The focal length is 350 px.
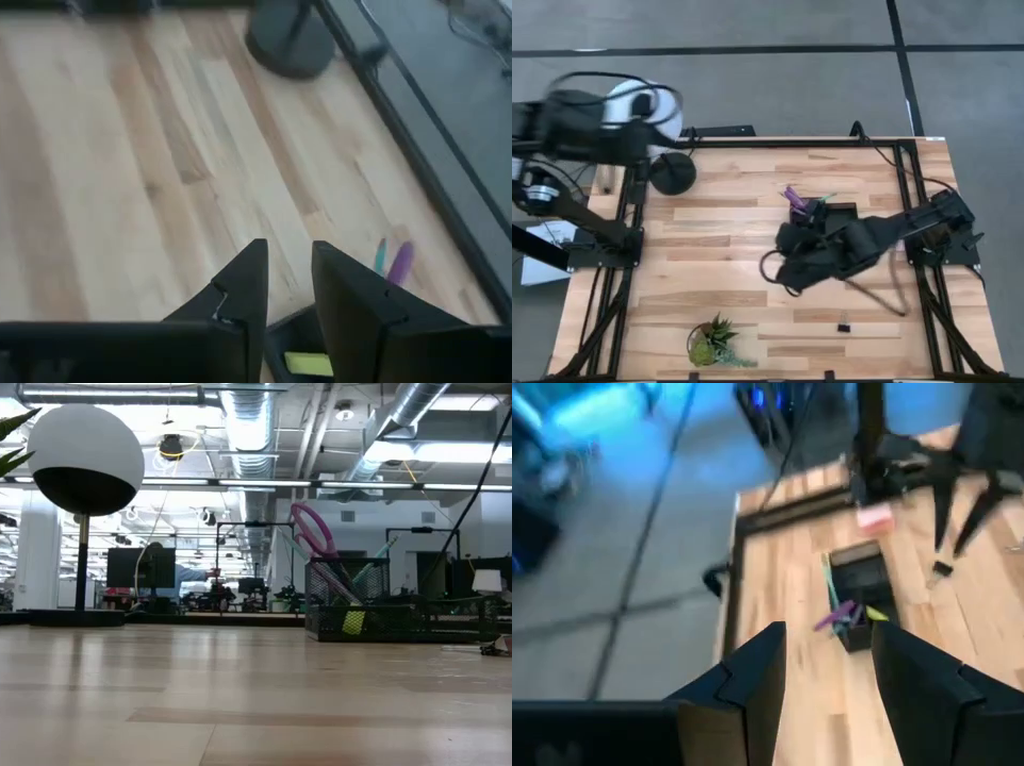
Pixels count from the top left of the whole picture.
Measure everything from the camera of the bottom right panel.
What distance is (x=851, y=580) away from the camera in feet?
2.31

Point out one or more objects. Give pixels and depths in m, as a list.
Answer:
- teal pen [830, 585]: 0.638 m

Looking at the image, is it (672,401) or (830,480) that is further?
(672,401)

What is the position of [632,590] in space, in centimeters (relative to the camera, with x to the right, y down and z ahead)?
(-91.8, 11.3, 244.1)

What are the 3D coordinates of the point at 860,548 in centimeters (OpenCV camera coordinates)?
(19.2, -5.4, 70.2)

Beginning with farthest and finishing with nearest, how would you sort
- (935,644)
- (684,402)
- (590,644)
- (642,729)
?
1. (684,402)
2. (590,644)
3. (935,644)
4. (642,729)

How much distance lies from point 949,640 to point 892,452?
1.218 ft

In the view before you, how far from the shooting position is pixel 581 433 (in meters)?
4.69

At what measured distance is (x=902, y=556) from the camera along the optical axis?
0.69 m

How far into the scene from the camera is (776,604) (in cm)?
75.6

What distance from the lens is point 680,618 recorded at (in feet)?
6.84

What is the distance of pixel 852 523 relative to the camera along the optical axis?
0.80 m

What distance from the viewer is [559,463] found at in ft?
13.31

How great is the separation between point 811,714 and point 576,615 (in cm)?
242.4

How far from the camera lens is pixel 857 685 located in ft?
1.90

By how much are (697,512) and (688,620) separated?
963mm

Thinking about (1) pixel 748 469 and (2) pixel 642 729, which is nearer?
(2) pixel 642 729

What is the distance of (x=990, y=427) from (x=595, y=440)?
16.550 ft
